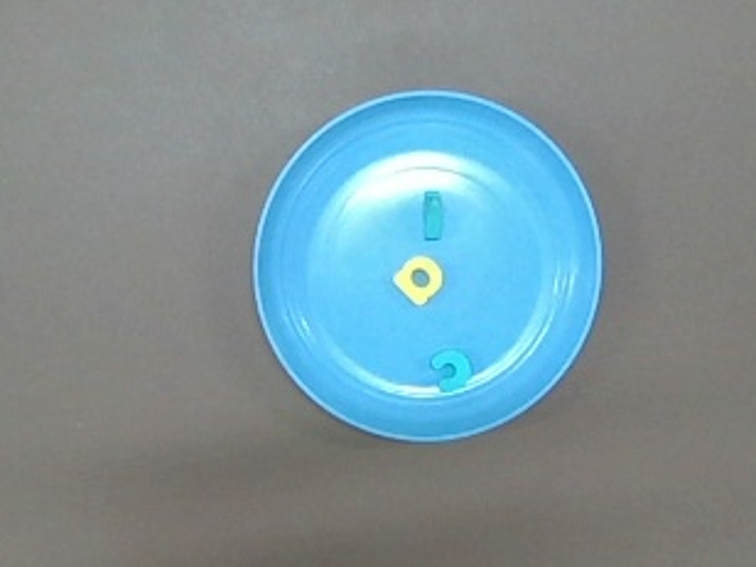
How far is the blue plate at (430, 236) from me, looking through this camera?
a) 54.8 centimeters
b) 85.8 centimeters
a

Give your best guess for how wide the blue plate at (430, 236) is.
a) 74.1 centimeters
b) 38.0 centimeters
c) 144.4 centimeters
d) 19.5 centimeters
d

